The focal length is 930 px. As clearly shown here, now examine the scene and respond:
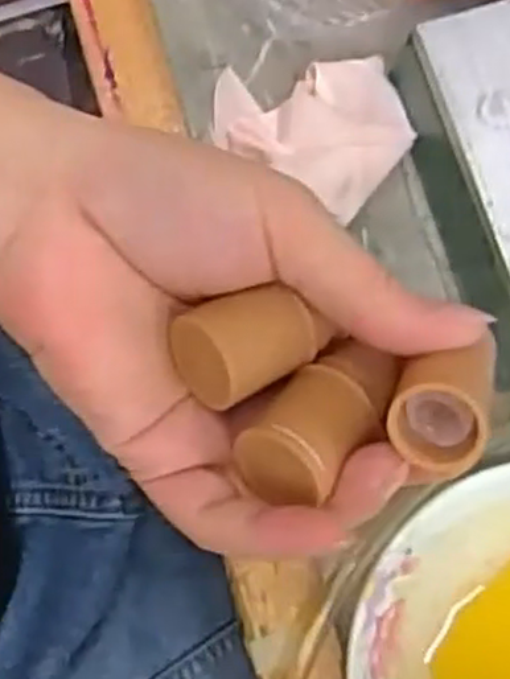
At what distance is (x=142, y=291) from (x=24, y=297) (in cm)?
2.8

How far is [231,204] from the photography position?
0.695 ft

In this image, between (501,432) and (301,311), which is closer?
(301,311)

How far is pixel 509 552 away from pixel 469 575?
0.01m

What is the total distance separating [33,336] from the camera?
218 millimetres

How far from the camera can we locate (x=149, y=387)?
22.8cm

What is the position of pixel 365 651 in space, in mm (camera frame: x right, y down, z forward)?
(34, 95, 300)

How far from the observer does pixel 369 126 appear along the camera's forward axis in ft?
1.05

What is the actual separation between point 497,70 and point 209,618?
25.7 centimetres

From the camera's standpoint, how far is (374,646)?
0.994 feet

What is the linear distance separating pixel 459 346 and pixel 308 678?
5.34 inches

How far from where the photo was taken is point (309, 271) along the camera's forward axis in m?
0.22

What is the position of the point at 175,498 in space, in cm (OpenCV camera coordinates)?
(-1.9, 3.7, 22.7)

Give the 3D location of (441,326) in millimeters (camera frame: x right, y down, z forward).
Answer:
(43, -3, 216)

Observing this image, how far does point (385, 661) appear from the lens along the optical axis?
12.15 inches

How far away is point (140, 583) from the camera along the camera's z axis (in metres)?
0.42

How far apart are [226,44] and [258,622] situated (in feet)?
0.68

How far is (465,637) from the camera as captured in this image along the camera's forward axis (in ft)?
1.03

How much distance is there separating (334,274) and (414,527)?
118 millimetres

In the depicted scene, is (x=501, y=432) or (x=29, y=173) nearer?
(x=29, y=173)
